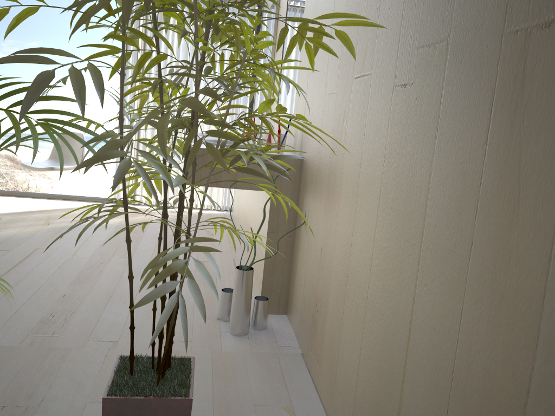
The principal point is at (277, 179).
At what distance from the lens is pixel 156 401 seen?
3.58ft

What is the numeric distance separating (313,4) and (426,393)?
1.88 metres

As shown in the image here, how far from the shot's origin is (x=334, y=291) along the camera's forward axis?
158 centimetres

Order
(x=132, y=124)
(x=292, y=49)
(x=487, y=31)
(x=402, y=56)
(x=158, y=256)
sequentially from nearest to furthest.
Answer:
(x=487, y=31) < (x=158, y=256) < (x=292, y=49) < (x=402, y=56) < (x=132, y=124)

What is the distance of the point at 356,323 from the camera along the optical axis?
4.45 ft

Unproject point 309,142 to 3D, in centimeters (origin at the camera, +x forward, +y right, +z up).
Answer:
(215, 14, 16)

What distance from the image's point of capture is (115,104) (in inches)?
564

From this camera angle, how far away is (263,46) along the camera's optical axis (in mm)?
908

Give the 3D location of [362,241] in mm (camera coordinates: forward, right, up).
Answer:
(1363, 241, -176)

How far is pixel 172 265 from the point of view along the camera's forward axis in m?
0.91

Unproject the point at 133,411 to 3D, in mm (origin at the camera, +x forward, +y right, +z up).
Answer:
(1086, -326, -526)

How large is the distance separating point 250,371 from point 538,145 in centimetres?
141

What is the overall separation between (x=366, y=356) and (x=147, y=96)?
3.04ft

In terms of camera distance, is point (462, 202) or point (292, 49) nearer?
point (462, 202)

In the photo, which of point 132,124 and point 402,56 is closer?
point 402,56

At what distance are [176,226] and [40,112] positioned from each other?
0.37 m

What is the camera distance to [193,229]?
3.93 metres

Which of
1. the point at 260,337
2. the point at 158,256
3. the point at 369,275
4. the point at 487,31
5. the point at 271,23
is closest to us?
the point at 487,31

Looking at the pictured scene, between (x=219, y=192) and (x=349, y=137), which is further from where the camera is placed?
(x=219, y=192)

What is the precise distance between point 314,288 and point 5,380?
1091 mm

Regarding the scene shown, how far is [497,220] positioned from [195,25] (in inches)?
25.3

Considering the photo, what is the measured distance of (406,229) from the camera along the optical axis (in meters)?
1.08

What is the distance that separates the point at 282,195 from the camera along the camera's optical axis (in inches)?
45.4
